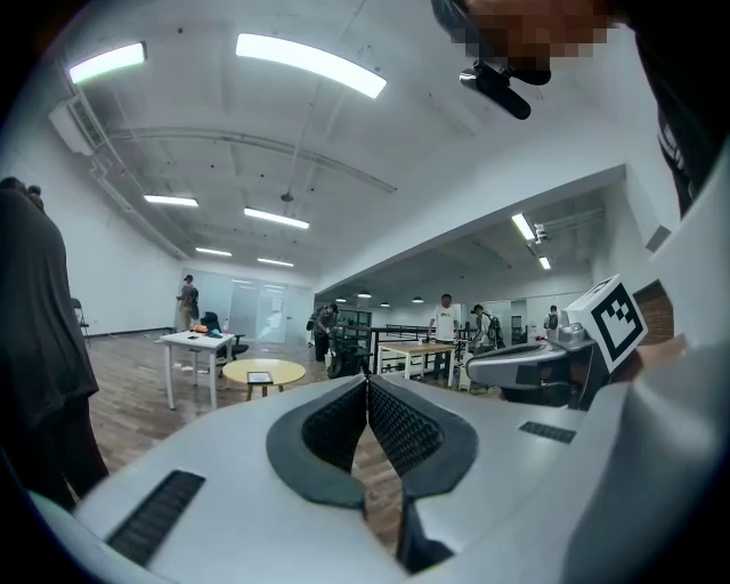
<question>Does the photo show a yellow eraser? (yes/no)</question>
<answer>No.</answer>
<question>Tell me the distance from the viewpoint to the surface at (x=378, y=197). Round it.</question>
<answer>338 centimeters.</answer>
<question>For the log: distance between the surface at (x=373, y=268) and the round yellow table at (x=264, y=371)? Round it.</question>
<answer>262 centimeters.</answer>
